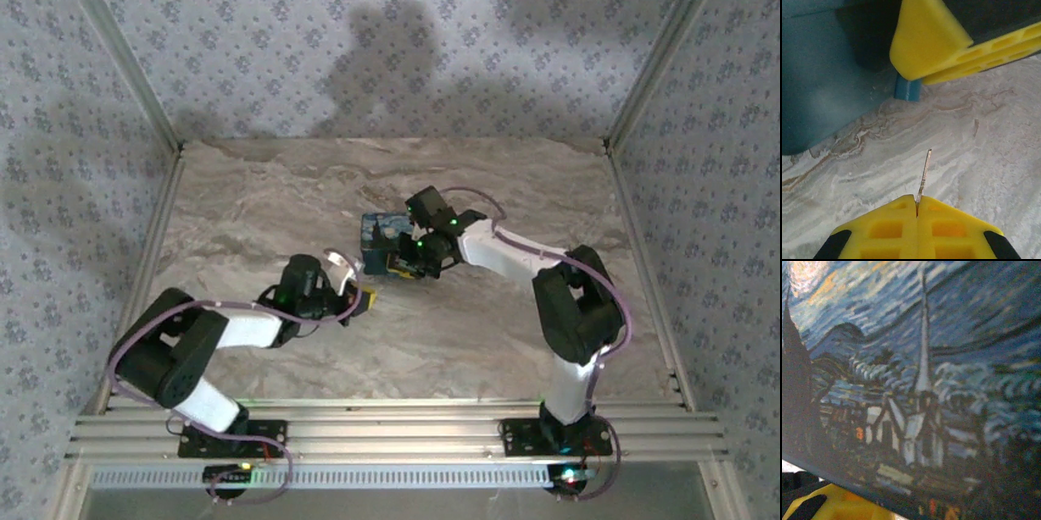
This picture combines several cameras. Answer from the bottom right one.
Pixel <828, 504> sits 58 millimeters from the camera.
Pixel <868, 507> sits 59 millimeters from the camera.
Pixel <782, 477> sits 175 millimeters from the camera.
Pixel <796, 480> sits 182 millimeters from the camera.
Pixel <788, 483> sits 176 millimeters from the camera.
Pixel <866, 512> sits 59 millimeters from the camera.
